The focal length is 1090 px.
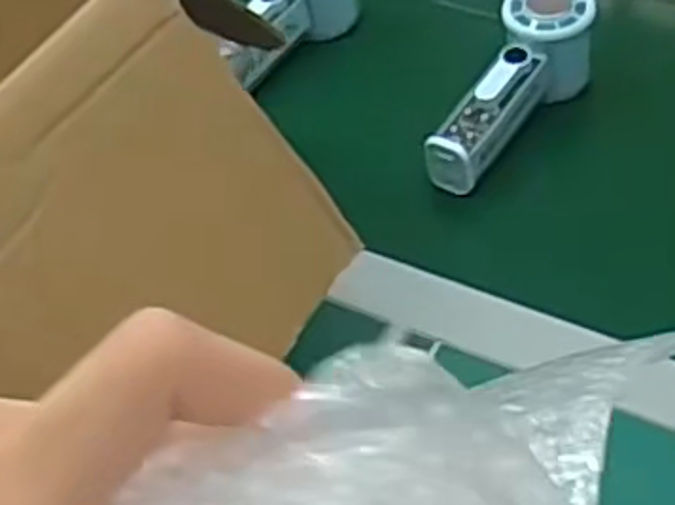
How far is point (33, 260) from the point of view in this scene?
40.0 centimetres

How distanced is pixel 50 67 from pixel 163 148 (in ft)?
0.168

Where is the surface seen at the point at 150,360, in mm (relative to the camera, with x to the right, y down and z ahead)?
(-30, 18, 179)

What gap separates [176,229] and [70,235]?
0.156 ft

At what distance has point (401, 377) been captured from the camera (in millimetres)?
183

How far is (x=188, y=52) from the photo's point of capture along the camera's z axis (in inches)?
17.92

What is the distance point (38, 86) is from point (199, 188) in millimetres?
74

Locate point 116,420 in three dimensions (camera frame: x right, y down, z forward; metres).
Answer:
(-0.035, 0.027, 0.176)

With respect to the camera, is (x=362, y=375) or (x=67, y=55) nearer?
(x=362, y=375)

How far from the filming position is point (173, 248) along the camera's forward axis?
17.34 inches

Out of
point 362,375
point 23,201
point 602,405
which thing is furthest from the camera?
point 23,201

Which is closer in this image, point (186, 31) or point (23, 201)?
point (23, 201)

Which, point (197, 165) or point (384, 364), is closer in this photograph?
point (384, 364)

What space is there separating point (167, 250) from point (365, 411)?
273 millimetres

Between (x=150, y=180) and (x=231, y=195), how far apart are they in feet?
0.136

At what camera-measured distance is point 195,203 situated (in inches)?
17.76

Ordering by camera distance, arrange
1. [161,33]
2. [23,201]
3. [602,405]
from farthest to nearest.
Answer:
[161,33] > [23,201] > [602,405]

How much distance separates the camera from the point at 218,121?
1.506 ft

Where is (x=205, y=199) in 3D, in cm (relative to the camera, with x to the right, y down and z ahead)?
(-5.4, -2.2, 45.4)

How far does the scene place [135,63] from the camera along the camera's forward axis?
44.0 centimetres

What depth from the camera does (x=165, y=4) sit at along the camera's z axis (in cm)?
45.5

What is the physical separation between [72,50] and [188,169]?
0.205 ft

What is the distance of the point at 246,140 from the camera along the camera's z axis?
1.546ft
